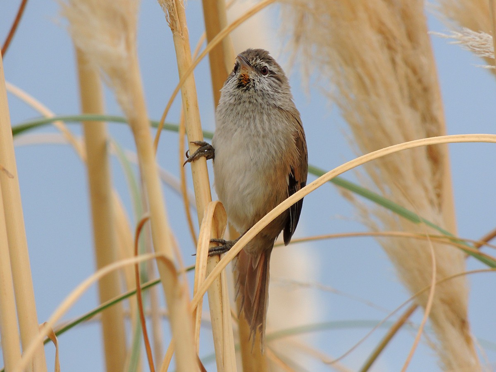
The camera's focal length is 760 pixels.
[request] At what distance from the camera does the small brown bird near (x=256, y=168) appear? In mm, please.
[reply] about 349 mm
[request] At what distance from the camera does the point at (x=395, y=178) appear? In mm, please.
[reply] about 314 mm
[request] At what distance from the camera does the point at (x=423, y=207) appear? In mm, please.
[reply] about 313 mm
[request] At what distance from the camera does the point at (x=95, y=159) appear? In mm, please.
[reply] about 352 mm
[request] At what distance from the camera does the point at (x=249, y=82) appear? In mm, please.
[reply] about 356 mm
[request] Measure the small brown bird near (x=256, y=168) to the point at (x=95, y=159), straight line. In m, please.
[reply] about 0.075 m
